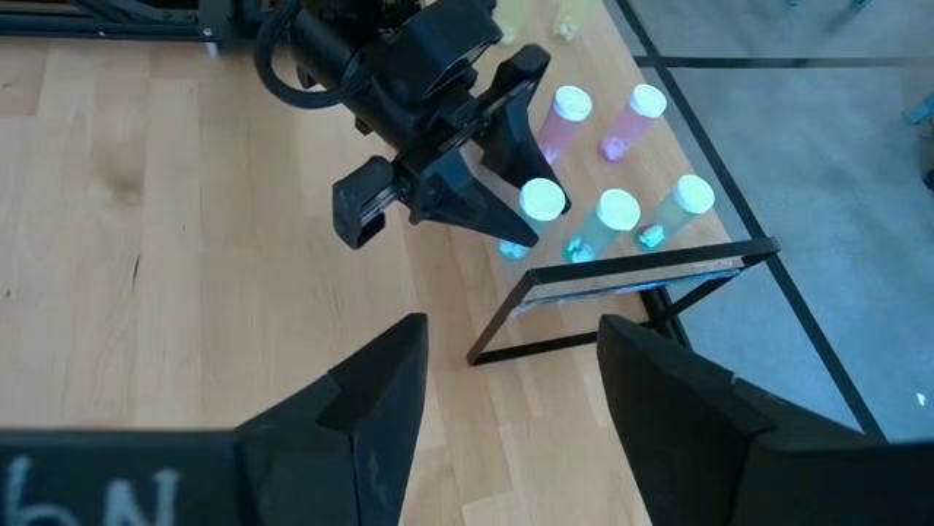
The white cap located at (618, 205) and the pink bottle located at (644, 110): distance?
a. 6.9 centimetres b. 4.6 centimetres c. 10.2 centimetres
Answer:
c
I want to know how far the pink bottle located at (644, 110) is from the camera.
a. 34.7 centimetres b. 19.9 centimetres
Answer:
a
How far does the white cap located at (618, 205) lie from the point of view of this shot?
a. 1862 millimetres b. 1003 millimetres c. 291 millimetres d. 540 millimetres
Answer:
c
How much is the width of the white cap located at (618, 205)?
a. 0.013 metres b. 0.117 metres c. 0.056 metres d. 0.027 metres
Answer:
d
